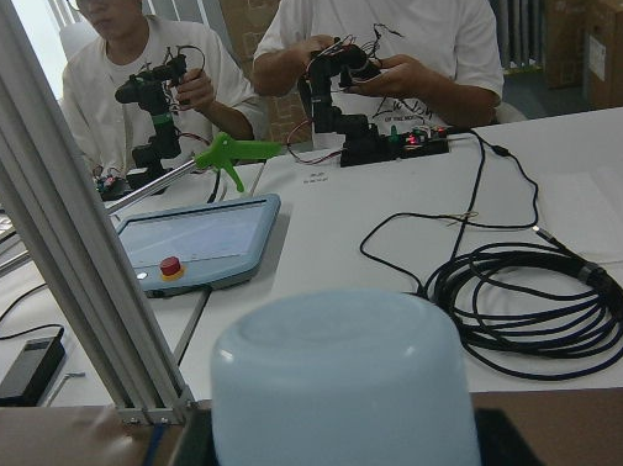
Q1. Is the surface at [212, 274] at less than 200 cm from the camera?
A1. yes

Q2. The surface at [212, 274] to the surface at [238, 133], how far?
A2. 71.4 cm

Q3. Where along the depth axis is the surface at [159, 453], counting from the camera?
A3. 50.8 cm

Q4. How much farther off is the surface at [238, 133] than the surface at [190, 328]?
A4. 67.5 cm

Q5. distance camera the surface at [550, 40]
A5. 278.0 cm

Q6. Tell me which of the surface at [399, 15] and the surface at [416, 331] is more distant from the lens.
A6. the surface at [399, 15]

